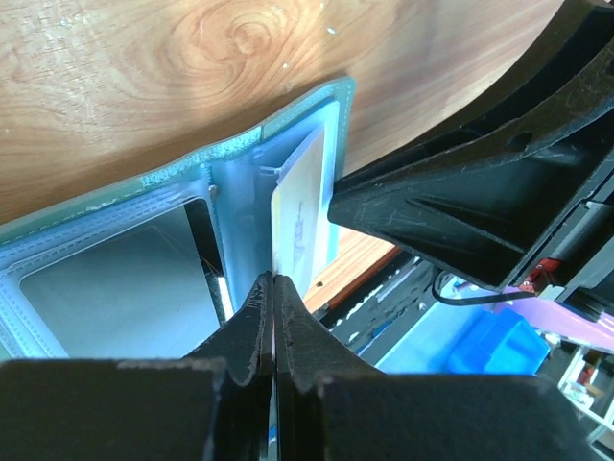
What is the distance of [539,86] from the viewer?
162 mm

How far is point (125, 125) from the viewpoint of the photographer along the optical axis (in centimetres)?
11.3

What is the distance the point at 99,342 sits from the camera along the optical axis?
5.27 inches

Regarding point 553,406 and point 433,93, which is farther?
point 433,93

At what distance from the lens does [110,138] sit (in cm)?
11.1

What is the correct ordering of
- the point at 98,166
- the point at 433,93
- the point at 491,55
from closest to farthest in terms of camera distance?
the point at 98,166 < the point at 433,93 < the point at 491,55

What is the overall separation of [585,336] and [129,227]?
2.742ft

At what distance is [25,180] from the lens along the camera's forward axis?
0.326 feet

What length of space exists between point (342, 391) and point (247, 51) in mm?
124

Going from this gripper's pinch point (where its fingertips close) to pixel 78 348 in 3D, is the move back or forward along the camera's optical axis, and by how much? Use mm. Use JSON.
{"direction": "back", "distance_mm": 21}

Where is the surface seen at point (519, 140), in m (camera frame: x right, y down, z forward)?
(0.072, -0.031, 0.146)

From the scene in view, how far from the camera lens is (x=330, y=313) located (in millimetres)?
284

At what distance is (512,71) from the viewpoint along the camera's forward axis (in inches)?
6.69

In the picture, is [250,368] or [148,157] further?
[148,157]

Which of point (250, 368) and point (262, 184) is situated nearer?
point (250, 368)

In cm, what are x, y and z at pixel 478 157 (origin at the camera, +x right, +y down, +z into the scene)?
(6.0, -2.6, 15.1)

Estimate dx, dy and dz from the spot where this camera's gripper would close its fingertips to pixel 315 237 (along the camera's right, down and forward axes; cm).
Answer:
(1.5, -1.6, 3.7)

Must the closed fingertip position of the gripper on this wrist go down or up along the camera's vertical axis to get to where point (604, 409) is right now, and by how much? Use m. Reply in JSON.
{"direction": "down", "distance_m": 1.619}

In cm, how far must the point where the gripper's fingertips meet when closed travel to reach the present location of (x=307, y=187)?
3.9

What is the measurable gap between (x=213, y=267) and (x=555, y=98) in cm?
13.2

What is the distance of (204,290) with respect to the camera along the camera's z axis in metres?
0.16

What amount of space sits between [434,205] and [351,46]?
2.82 inches

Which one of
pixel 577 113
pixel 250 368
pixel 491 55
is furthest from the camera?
pixel 491 55

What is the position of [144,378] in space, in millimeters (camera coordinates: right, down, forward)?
(-13, 12, 31)

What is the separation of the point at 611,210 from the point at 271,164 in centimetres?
12.0

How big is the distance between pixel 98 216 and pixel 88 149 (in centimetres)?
1.9

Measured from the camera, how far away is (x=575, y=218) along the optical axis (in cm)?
15.3
